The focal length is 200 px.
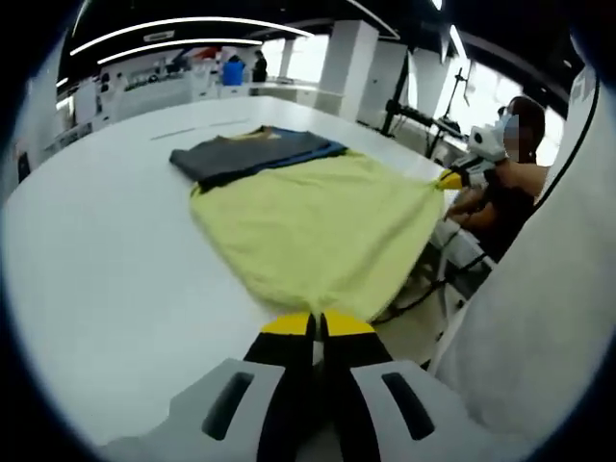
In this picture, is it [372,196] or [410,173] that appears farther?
[410,173]

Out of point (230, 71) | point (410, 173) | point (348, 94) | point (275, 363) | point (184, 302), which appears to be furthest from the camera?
point (348, 94)

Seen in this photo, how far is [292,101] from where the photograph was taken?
8.733ft

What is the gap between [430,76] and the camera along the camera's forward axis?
9.647 ft

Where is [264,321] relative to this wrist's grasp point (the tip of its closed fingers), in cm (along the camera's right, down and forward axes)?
(-3.7, 2.3, 1.8)

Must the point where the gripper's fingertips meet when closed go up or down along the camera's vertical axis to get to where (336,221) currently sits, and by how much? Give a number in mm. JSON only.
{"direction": "up", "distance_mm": 57}

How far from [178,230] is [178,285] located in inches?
2.78

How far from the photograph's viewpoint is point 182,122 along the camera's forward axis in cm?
48.0

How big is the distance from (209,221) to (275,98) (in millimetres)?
1105

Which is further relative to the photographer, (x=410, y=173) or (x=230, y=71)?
(x=230, y=71)

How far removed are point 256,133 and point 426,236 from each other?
415mm

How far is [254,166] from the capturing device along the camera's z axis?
295 millimetres

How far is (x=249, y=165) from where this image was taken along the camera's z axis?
0.293 meters

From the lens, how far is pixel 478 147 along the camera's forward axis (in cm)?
29.0

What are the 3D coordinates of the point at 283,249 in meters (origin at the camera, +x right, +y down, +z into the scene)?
(-0.031, 0.021, 0.193)

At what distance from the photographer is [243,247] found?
0.185 meters

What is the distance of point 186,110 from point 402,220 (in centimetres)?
89.4

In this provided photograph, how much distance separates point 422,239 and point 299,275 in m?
0.165

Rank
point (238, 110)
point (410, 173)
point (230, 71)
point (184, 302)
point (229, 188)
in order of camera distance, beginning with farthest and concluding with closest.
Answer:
point (230, 71) → point (238, 110) → point (410, 173) → point (229, 188) → point (184, 302)

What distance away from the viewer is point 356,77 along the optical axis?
3301 mm

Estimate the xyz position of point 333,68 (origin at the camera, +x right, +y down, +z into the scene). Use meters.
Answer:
(0.363, -3.259, 3.265)

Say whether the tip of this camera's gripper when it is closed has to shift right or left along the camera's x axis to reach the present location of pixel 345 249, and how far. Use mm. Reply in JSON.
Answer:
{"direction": "right", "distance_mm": 32}

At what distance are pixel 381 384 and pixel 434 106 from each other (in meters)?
4.834

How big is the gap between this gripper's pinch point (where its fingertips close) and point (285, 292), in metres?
0.038

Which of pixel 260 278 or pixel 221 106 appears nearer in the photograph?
pixel 260 278

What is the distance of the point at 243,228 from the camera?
202mm

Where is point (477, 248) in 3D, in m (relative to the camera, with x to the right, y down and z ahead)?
(0.626, 0.082, 0.604)
